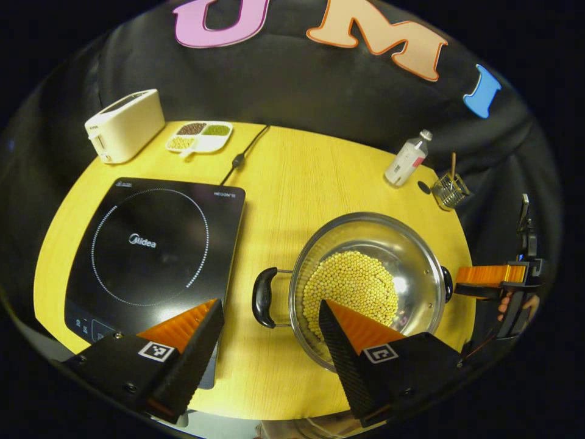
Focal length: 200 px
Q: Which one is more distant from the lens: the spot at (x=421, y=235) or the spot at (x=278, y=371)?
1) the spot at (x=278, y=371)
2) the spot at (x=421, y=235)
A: 2) the spot at (x=421, y=235)
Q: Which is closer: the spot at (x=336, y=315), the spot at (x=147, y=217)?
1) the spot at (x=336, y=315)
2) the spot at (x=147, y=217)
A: 1) the spot at (x=336, y=315)
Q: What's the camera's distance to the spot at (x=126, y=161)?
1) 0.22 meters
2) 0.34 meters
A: 2) 0.34 meters
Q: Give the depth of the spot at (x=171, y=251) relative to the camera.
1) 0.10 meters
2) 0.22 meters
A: 2) 0.22 meters
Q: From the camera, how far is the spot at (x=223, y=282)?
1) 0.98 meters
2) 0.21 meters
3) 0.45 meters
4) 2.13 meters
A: 2) 0.21 meters
